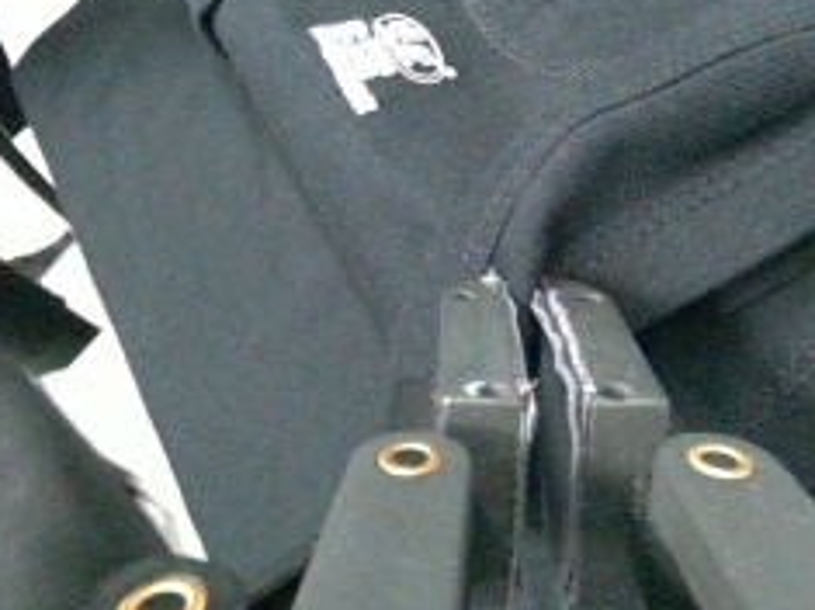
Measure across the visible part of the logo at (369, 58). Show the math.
True span ≈ 2.3 cm
Edge pixels: (333, 74), (429, 34)
Apparent span = sqrt((429 - 333)^2 + (74 - 34)^2) = 104 px
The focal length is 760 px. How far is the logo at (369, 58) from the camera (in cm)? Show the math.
Depth = focal length * true span / apparent span = 760 * 2.3 / 104 = 16.8 cm
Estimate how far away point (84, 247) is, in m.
0.228
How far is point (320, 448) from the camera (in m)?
0.164
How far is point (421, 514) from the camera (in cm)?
6.1
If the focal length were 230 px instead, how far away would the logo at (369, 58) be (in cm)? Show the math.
Depth = focal length * true span / apparent span = 230 * 2.3 / 104 = 5.1 cm
